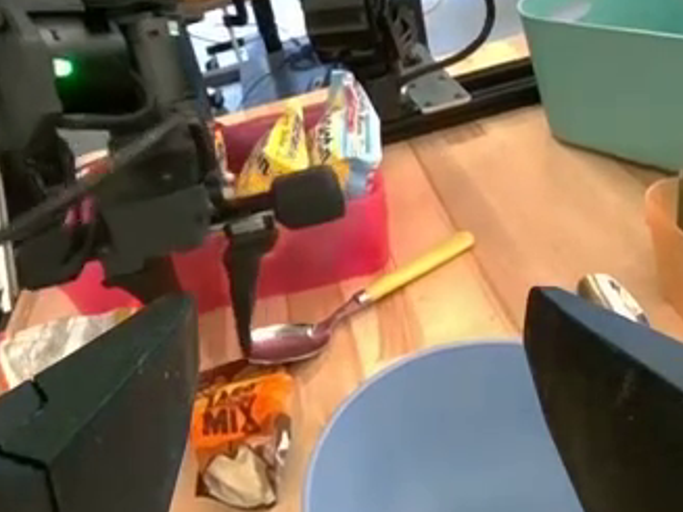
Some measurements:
The camera's distance to the packet near (232, 414) is greater than its distance to pixel (147, 439) by 307 mm.
The camera's distance to pixel (427, 147) is greater than its distance to pixel (237, 289) by 248 mm.
The camera sees pixel (623, 21) at a depth of 615 mm.
